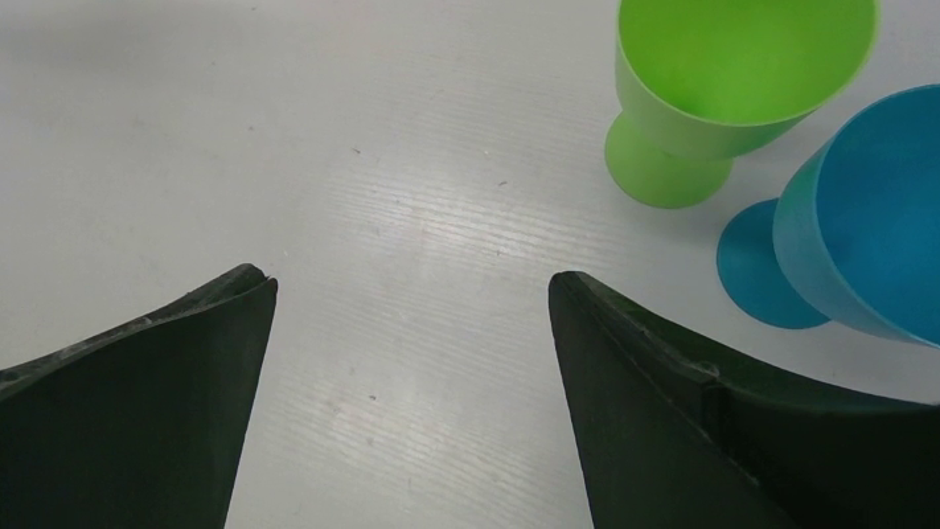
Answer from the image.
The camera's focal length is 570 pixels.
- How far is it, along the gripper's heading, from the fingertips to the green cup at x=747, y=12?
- 13.2cm
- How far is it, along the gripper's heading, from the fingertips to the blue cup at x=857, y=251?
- 7.4cm
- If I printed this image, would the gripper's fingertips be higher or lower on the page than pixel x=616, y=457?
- Higher
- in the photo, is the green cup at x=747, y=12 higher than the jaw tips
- Yes
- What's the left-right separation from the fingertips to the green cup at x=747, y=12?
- 13.9cm right
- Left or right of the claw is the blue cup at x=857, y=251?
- Right
